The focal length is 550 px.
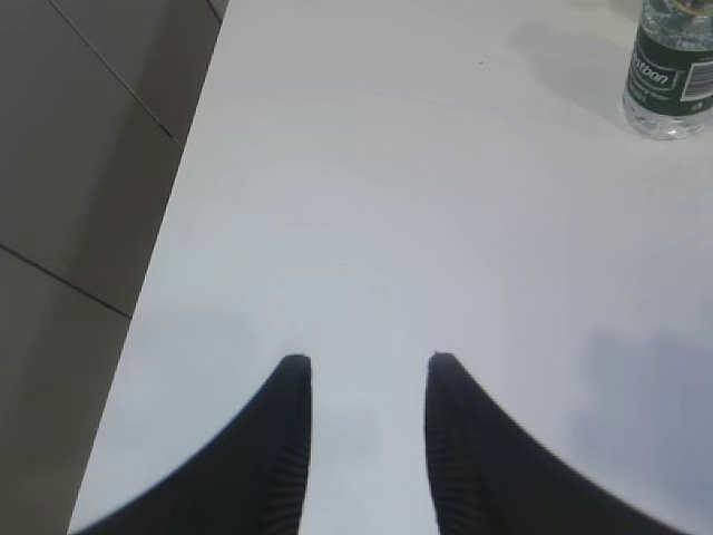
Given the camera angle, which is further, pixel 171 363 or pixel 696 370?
pixel 171 363

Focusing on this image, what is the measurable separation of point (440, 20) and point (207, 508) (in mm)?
489

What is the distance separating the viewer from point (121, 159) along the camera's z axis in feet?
3.38

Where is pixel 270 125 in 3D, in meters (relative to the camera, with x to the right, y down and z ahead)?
(-0.076, -0.110, 0.483)

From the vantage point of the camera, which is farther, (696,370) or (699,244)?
(699,244)

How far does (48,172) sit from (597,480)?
2.803 feet

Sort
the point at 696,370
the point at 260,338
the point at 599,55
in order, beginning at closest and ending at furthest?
the point at 696,370 < the point at 260,338 < the point at 599,55

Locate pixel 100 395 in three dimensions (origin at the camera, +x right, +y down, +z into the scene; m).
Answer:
(-0.422, 0.239, 0.912)

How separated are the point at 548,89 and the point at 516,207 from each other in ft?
0.35

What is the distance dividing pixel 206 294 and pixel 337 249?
0.11 metres

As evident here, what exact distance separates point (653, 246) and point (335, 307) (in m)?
0.21

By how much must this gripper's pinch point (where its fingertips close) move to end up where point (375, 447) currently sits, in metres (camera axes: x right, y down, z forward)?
(0.009, 0.088, 0.212)

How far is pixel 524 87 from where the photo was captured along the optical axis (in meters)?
0.43

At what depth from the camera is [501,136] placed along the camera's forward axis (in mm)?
412

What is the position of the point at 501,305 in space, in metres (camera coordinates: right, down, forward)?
(0.093, 0.036, 0.352)

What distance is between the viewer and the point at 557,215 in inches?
14.58

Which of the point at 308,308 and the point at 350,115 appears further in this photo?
the point at 350,115

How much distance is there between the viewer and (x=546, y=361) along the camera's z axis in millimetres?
329

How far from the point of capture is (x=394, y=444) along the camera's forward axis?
0.33 m

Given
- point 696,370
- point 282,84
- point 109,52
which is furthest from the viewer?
point 109,52

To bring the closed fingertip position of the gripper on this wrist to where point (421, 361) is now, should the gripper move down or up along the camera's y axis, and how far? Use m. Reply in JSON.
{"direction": "down", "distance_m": 0.039}

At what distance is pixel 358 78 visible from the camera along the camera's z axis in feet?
1.58

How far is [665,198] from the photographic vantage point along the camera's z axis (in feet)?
1.17

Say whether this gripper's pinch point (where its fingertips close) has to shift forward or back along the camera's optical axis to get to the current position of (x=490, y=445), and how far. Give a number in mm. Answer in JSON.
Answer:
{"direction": "back", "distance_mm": 38}

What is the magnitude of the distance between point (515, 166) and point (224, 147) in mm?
250

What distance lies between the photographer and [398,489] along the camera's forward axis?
31.9cm

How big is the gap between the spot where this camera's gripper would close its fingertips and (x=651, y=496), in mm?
241
